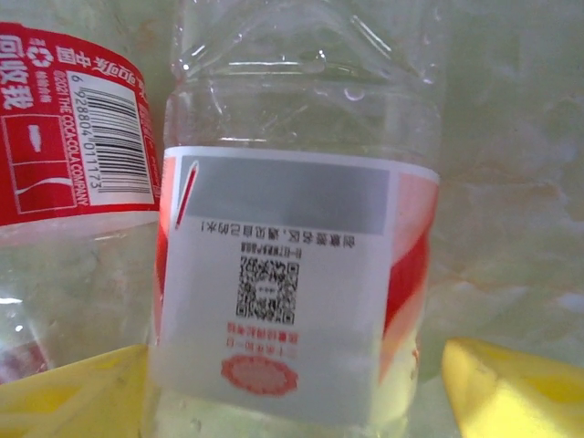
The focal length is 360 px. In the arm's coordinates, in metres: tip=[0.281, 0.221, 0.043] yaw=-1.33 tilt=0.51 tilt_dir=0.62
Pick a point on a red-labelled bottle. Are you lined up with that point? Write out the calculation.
Red-labelled bottle: pixel (64, 137)
Where the gripper would land: (301, 358)
Gap right in the image ≈ -0.052 m
Gap up in the image ≈ 0.057 m
Image right, in the arm's axes = (cos(yaw), sin(yaw)) = (cos(-1.33), sin(-1.33)) = (0.238, -0.971)
Image up, in the arm's axes = (-sin(yaw), cos(yaw)) = (0.971, 0.238)
Move = gap right × image right + gap up × image up = -0.052 × (0.238, -0.971) + 0.057 × (0.971, 0.238) = (0.043, 0.064) m
Goal = tip + move = (0.281, 0.221) + (0.043, 0.064) = (0.324, 0.285) m
Distance to move = √(0.043² + 0.064²) = 0.077 m
Lined up (within 0.02 m)? 0.077 ≥ 0.02, so no
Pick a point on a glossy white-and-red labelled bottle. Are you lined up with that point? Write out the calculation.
Glossy white-and-red labelled bottle: pixel (292, 292)
Where the gripper would land: (301, 358)
Gap right in the image ≈ 0.005 m, after correcting for the viewing angle (in raw pixels, the point is left of the landing spot)
Gap up in the image ≈ 0.022 m
Image right, in the arm's axes = (cos(yaw), sin(yaw)) = (cos(-1.33), sin(-1.33)) = (0.238, -0.971)
Image up, in the arm's axes = (-sin(yaw), cos(yaw)) = (0.971, 0.238)
Move = gap right × image right + gap up × image up = 0.005 × (0.238, -0.971) + 0.022 × (0.971, 0.238) = (0.023, 0.000) m
Goal = tip + move = (0.281, 0.221) + (0.023, 0.000) = (0.304, 0.221) m
Distance to move = √(0.023² + 0.000²) = 0.023 m
Lined up (within 0.02 m)? 0.023 ≥ 0.02, so no
